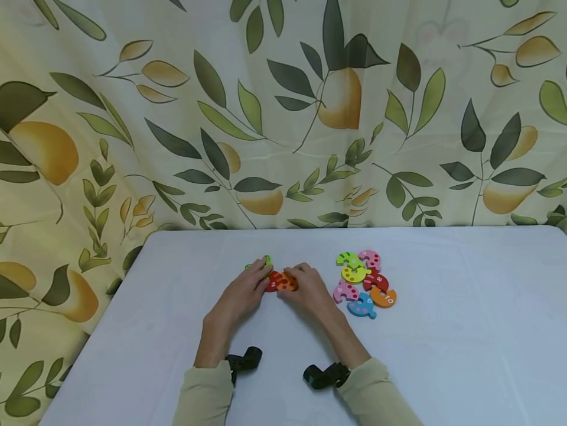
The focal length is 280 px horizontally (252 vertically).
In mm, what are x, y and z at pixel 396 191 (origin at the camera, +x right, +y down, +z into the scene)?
(246, -52, 597)

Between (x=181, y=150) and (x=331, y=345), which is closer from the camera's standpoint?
(x=331, y=345)

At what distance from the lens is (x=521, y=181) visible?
1.794 feet

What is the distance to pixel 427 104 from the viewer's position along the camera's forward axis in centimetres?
45.8

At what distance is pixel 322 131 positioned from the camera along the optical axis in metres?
0.510

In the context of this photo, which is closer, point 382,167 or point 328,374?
point 328,374

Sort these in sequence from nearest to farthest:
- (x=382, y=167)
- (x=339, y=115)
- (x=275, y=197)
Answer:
(x=339, y=115) < (x=382, y=167) < (x=275, y=197)

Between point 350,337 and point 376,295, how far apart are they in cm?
12.9

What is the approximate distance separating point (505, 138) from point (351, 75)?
0.309 m

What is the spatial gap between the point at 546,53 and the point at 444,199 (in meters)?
0.315

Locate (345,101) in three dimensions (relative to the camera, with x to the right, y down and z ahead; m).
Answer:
(0.109, -0.215, 0.485)

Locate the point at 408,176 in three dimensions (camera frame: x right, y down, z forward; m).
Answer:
(0.259, -0.083, 0.568)

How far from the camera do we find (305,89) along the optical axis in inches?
17.69

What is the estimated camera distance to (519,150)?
1.651 feet

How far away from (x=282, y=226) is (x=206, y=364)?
0.372 meters

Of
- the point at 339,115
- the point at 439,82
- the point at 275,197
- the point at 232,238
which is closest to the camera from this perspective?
the point at 439,82

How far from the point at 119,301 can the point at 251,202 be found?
0.357 m

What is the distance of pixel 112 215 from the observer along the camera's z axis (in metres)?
0.626

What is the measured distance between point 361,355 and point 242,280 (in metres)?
0.251

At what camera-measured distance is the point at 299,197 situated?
2.076 feet

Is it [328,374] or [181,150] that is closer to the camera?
[328,374]

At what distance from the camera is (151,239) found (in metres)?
0.733

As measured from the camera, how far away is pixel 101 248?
1.865 ft
